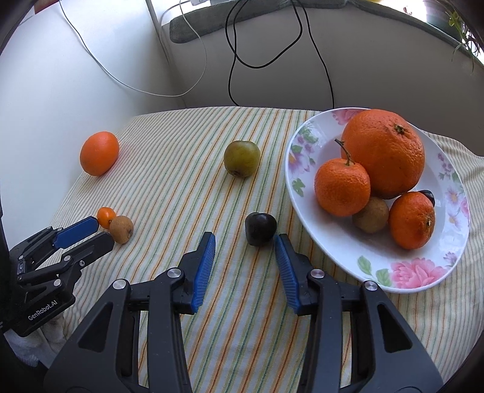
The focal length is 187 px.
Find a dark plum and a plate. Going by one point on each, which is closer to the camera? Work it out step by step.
Dark plum: pixel (261, 228), depth ~ 11.8 cm
Plate: pixel (375, 272), depth ~ 7.5 cm
Depths: 7.5 < 11.8
Closer: plate
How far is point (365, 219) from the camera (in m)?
0.099
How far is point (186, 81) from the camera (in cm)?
44.3
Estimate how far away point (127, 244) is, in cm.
15.0
